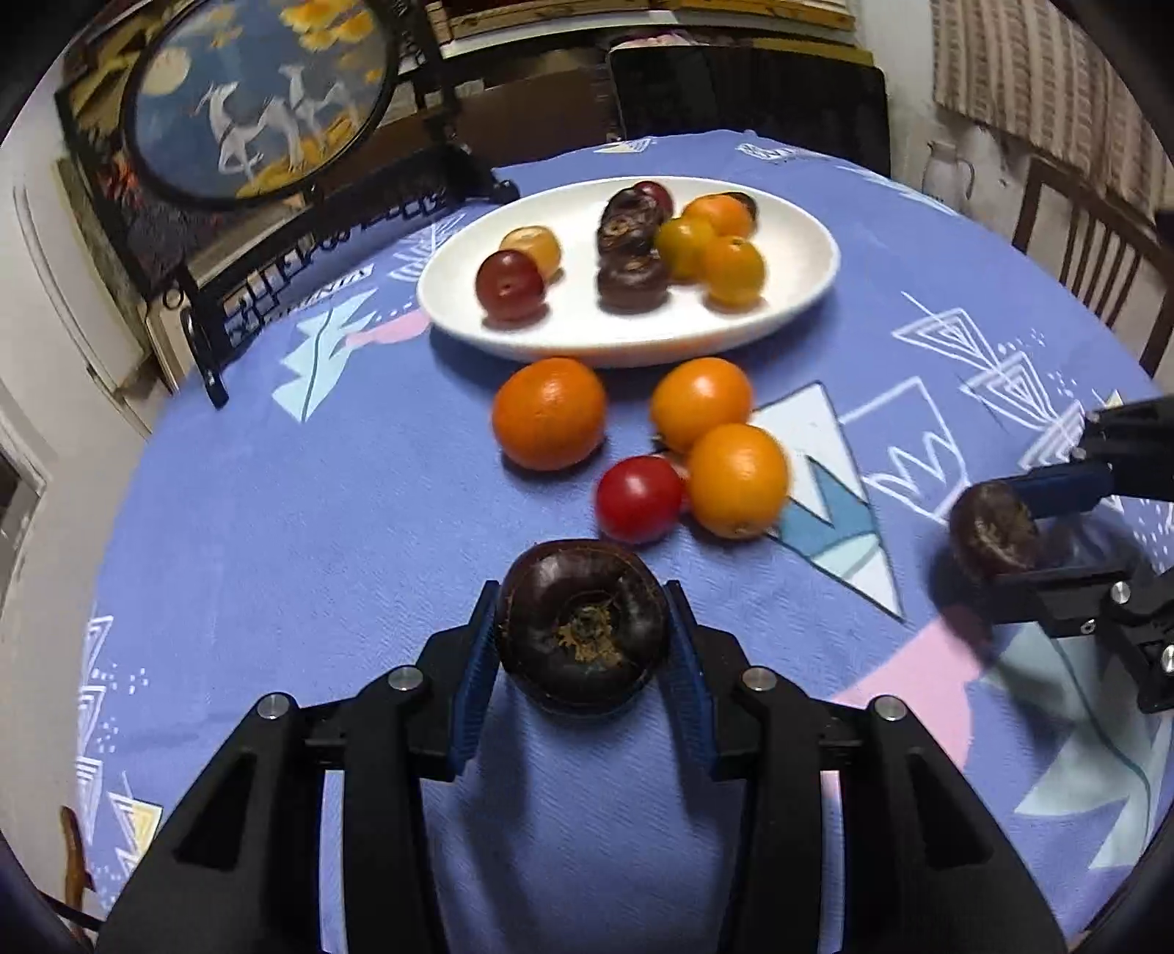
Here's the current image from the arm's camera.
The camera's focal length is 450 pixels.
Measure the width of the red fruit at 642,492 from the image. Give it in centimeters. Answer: ~2.8 cm.
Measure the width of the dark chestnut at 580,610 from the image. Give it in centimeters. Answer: ~3.9 cm.
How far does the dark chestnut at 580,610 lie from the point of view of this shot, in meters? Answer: ~0.099 m.
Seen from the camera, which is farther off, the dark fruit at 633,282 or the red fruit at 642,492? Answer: The dark fruit.
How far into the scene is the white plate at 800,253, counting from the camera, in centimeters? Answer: ~22.9 cm.
